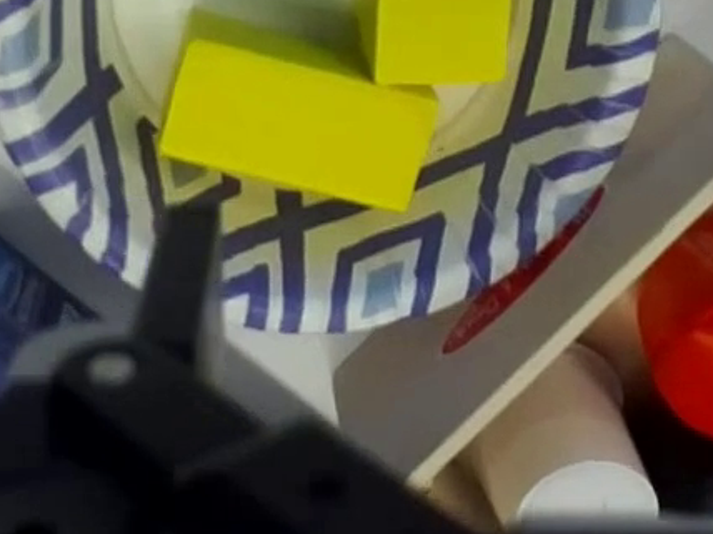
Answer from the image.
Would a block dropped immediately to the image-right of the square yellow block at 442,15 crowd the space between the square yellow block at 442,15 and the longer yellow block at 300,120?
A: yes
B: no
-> B
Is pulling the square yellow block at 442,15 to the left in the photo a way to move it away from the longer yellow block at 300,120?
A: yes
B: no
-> B
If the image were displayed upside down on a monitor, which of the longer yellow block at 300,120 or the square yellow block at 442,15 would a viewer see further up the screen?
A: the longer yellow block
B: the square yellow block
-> A
